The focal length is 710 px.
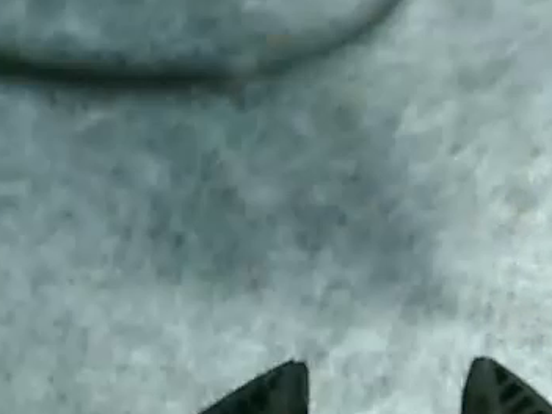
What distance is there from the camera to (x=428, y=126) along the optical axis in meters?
0.14

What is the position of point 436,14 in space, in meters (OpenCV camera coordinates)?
(0.030, -0.037, 0.134)

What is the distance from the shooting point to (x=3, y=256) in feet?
0.47

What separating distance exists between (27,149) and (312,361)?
0.07 metres

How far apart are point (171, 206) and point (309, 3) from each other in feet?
0.15

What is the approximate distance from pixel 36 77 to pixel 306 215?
57 mm

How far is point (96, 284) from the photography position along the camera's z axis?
144 millimetres

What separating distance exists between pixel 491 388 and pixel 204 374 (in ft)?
0.20

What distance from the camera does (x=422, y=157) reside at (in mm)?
136

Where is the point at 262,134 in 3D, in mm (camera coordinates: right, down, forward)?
(-2, -14, 139)

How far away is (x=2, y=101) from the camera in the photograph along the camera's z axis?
0.14 metres

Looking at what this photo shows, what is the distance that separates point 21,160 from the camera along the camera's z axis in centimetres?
14.2

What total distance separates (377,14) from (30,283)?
0.278 feet

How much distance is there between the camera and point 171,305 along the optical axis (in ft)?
0.47

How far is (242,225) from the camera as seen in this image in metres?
0.14

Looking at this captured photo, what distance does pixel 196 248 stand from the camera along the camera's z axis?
142 mm

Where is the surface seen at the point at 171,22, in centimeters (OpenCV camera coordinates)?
(-1.9, -3.4, 13.8)

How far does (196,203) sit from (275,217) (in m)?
0.01
